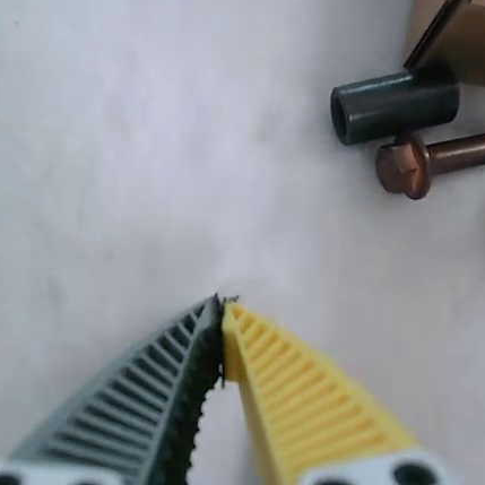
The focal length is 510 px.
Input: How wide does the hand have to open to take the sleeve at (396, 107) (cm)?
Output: 1.7 cm
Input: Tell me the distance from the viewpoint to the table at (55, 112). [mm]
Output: 163 mm
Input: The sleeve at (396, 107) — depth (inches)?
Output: 5.9 in
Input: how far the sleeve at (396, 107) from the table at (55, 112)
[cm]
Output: 10.5 cm
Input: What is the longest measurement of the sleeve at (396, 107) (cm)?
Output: 3.7 cm
